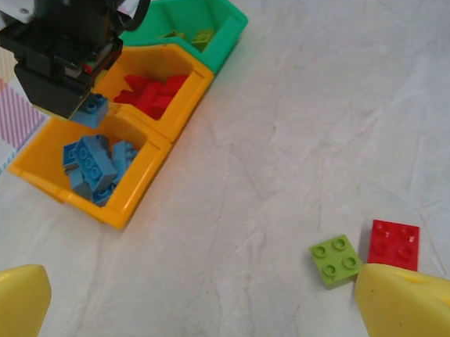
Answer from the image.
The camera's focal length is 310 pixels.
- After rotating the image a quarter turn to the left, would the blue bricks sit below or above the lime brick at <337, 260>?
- Below.
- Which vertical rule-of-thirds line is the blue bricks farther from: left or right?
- Right.
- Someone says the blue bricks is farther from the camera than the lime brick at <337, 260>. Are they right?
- Yes.
